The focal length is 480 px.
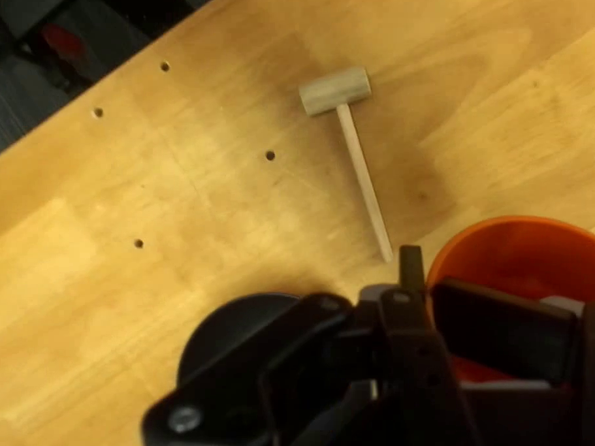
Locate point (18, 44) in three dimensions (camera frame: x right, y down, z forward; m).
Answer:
(-0.283, -0.183, 0.514)

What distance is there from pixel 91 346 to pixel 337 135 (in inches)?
13.04

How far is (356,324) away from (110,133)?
0.432 metres

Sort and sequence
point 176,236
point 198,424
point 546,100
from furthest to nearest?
point 176,236 > point 546,100 > point 198,424

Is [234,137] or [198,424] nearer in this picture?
[198,424]

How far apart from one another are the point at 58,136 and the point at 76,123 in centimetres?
2.3

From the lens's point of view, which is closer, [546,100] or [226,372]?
[226,372]

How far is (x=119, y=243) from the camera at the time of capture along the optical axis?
495 millimetres

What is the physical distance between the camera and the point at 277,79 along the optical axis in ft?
1.506

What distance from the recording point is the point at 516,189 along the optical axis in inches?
16.96

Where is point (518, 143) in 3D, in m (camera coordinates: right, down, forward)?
(0.204, -0.073, 0.428)

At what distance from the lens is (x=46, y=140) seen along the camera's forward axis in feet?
1.634

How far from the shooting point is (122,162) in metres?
0.488

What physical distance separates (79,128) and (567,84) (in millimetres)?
466

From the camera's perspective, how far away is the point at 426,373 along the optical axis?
3.51 inches

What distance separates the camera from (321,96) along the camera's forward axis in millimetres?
427

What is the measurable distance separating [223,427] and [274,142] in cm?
39.5

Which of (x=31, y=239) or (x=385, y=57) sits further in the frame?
(x=31, y=239)

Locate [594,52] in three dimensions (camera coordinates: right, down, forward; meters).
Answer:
(0.266, -0.153, 0.414)

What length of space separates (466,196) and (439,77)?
0.113 meters

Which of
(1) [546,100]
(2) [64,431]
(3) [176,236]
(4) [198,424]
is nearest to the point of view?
(4) [198,424]

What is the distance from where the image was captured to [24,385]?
1.714 ft

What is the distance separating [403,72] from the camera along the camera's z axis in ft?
1.447
